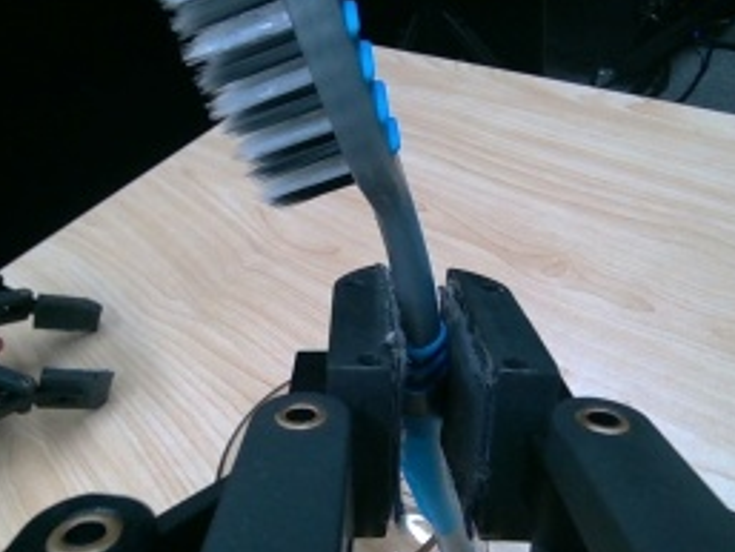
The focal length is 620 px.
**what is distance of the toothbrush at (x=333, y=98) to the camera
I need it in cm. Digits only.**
7.6

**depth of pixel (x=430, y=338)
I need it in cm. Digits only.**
9.4

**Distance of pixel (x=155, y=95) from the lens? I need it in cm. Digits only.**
90.2

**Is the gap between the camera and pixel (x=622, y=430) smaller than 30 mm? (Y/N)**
N

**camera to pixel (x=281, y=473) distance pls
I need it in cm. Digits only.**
6.2

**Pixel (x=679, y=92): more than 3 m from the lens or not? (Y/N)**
N

